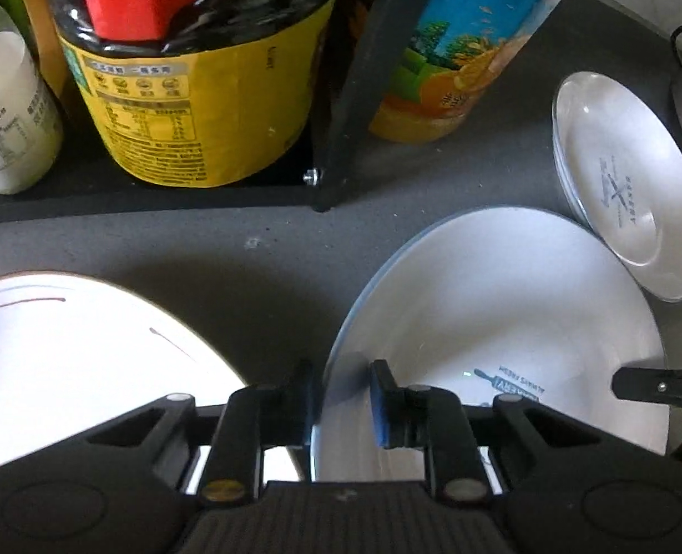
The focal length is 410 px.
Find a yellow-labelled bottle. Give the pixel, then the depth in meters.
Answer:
(194,84), 0.104 meters

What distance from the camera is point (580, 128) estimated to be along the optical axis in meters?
0.250

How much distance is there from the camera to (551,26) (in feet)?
0.973

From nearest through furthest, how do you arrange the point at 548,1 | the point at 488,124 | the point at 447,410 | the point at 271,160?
the point at 447,410 < the point at 548,1 < the point at 271,160 < the point at 488,124

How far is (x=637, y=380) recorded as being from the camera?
0.570ft

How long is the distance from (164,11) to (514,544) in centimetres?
12.9

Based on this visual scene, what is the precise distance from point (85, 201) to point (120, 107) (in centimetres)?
7.3

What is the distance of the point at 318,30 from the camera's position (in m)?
0.116

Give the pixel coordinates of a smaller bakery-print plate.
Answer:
(626,189)

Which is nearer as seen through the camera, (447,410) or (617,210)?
(447,410)

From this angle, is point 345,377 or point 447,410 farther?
point 345,377

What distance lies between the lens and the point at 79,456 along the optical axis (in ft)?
0.198

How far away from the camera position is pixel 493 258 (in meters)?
0.187

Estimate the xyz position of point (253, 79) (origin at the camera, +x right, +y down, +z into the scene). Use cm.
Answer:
(-2.7, -6.0, 11.3)

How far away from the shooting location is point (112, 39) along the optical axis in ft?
0.273

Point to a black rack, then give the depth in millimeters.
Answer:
(349, 84), 117 millimeters

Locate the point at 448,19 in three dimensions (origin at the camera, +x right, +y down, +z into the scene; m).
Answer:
(0.040, -0.096, 0.130)

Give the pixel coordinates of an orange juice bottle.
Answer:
(465, 40)

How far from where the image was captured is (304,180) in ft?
0.587

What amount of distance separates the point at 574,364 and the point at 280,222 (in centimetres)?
17.9

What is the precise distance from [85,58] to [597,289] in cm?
25.0
